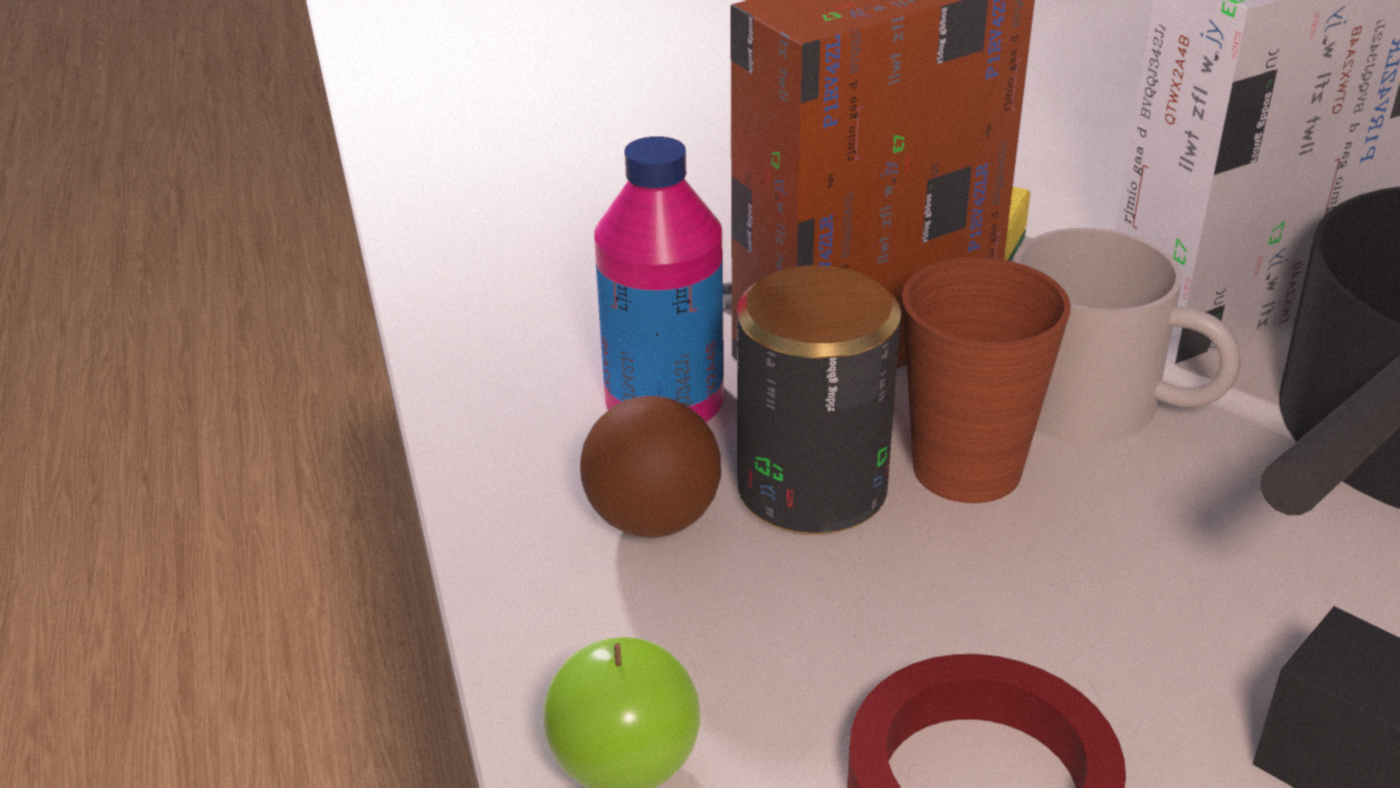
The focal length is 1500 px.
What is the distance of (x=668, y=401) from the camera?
695 mm

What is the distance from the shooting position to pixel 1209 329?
28.86 inches

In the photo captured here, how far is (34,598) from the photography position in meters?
1.77

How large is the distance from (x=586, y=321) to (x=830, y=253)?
0.586ft

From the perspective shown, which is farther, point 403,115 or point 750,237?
point 403,115

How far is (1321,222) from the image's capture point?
2.486 ft

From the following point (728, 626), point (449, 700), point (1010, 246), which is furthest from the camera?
point (449, 700)

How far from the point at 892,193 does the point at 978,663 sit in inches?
10.03

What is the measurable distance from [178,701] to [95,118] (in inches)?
62.55

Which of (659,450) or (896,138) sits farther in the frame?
(896,138)

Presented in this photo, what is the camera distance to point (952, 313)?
2.412 feet

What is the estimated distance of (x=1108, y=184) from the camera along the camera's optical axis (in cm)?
99.4

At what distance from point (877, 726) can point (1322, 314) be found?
0.32m

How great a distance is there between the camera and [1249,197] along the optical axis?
30.65 inches

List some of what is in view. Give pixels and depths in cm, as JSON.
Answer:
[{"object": "box", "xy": [872, 135], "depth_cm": 72.6}, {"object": "ball", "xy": [650, 466], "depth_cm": 67.2}]

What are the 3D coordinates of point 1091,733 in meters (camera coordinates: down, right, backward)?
(0.132, 0.152, -0.581)

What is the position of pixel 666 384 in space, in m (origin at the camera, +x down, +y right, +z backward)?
(-0.005, -0.017, -0.763)

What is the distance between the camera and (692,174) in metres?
1.01
